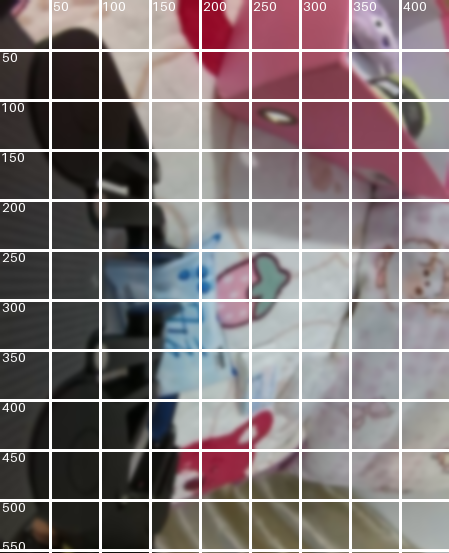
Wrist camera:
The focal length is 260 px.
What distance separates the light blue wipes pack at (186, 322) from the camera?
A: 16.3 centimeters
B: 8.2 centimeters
A
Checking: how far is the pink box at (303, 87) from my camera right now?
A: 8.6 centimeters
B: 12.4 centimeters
A
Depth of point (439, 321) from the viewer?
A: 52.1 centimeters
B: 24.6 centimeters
B
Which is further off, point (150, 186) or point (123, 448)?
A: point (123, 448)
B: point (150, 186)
B
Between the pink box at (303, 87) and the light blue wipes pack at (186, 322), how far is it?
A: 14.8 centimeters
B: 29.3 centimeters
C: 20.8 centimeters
A
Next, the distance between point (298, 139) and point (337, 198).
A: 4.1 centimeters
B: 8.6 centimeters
B
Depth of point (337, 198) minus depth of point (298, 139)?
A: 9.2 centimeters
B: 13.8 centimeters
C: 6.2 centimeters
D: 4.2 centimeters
C
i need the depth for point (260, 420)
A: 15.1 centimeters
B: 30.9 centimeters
B
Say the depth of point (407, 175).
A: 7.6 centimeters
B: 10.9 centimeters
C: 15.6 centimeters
C
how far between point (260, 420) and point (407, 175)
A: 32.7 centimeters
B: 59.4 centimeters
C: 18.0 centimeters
A
